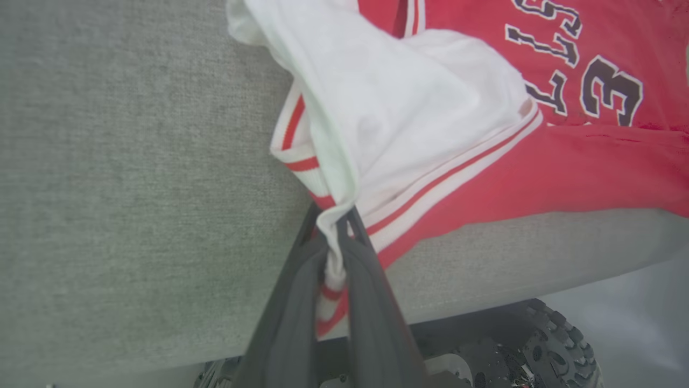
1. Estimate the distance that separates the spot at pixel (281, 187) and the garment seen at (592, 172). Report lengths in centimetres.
21.1 centimeters.
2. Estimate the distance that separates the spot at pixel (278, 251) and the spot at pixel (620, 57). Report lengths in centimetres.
29.9 centimeters.
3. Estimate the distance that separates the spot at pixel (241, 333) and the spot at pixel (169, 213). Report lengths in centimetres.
6.2 centimeters.
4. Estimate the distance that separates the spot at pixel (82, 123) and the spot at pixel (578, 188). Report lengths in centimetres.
26.9 centimeters.
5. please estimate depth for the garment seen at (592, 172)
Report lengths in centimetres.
17.9 centimeters.
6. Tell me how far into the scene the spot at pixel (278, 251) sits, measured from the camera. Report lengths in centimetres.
11.9 centimeters.
